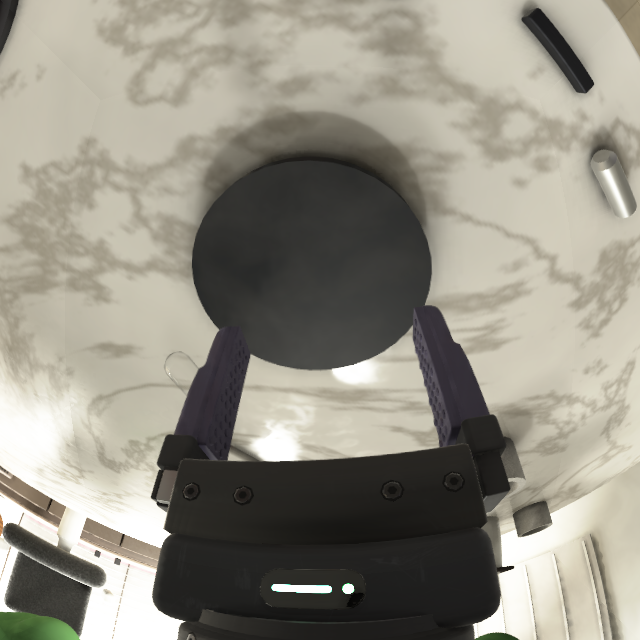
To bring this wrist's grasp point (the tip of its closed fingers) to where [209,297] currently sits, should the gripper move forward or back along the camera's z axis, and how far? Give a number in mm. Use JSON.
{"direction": "forward", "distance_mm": 74}

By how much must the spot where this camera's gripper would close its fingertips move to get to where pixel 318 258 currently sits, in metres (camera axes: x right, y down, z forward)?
(-0.004, -0.039, 0.051)

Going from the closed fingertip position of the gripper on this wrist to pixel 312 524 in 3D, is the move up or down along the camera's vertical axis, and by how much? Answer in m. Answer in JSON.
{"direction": "down", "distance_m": 0.035}

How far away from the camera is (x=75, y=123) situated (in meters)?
0.147

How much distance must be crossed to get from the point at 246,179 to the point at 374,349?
0.140 metres

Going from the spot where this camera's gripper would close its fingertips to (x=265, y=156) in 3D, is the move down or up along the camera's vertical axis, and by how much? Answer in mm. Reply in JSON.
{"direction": "up", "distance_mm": 100}

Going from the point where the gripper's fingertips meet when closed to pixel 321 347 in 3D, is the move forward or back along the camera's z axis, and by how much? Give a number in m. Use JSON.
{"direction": "forward", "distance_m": 0.095}

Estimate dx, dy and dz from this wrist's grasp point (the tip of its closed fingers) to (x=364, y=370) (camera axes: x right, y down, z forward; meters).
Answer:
(0.035, 0.039, 0.145)

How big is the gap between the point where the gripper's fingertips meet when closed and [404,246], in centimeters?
8.0

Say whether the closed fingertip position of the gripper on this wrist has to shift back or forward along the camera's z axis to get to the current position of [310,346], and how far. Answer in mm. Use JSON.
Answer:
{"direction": "forward", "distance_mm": 95}

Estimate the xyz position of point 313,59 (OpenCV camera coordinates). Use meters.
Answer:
(-0.003, -0.139, 0.135)

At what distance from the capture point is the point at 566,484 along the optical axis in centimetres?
49.5

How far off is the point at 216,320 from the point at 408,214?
142 millimetres

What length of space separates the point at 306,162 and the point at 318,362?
14.0 centimetres

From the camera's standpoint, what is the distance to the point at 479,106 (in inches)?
5.64

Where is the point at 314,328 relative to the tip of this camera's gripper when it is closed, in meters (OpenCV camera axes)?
(-0.007, 0.001, 0.083)

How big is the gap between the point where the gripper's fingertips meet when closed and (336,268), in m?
0.064

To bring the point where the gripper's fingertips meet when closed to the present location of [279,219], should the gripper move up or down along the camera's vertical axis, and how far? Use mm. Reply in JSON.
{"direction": "up", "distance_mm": 59}

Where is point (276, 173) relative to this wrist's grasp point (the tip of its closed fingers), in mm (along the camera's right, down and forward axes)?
(-25, -80, 24)

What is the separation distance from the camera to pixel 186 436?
0.277 feet
